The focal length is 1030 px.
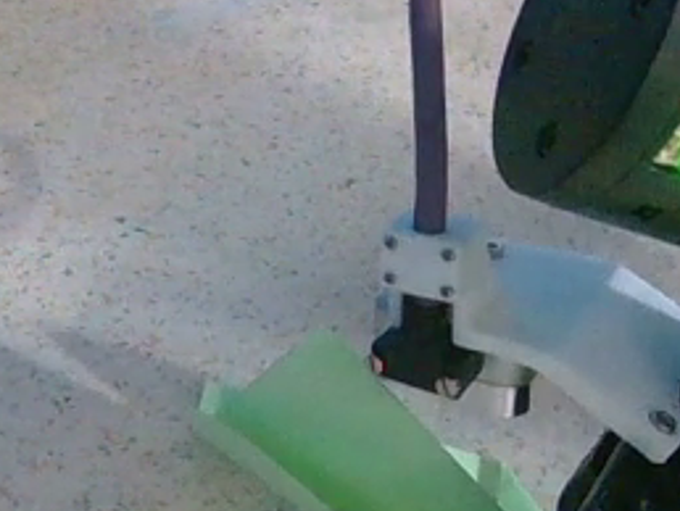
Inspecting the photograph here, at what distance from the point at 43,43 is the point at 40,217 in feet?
0.427

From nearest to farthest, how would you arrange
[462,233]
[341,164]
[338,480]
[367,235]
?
1. [462,233]
2. [338,480]
3. [367,235]
4. [341,164]

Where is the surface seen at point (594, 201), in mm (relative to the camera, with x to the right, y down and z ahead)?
(39, -8, 168)

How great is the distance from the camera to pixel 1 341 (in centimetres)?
34.5

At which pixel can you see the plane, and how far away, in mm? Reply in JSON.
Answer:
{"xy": [415, 470], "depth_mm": 313}

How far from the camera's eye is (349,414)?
31.6 centimetres

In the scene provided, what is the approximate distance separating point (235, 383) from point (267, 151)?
140 millimetres

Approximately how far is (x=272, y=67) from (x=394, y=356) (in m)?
0.283

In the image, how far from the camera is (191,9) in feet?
1.783

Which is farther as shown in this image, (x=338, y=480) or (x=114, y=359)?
(x=114, y=359)

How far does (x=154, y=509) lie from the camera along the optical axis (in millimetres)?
314

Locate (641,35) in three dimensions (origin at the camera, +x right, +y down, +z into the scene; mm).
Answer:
(43, -32, 158)

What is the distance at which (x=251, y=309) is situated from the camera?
0.390 metres

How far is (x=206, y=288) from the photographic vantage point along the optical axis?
39.2cm

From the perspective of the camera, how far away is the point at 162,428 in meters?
0.338

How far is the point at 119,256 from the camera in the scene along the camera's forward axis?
39.2 centimetres

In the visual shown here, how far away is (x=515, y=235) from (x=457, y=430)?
0.395 feet

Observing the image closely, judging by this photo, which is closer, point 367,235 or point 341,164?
point 367,235
